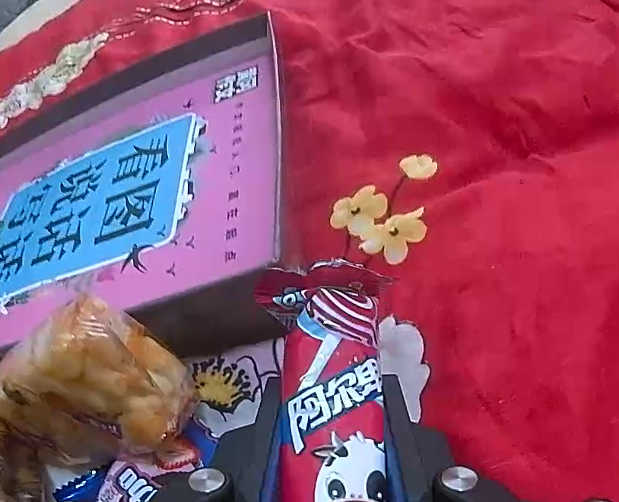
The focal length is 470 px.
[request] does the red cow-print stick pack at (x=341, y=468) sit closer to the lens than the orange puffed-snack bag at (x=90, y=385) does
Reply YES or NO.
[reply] YES
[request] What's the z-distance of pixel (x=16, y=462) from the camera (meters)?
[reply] Pixel (x=16, y=462) sits about 0.14 meters away.
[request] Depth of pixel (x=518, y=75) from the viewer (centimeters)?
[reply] 22 centimeters, roughly.
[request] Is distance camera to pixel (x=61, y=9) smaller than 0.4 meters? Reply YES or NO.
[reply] NO
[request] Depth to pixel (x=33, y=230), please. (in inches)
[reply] Approximately 10 inches.
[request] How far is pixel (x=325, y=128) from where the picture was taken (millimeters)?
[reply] Depth: 233 millimeters.
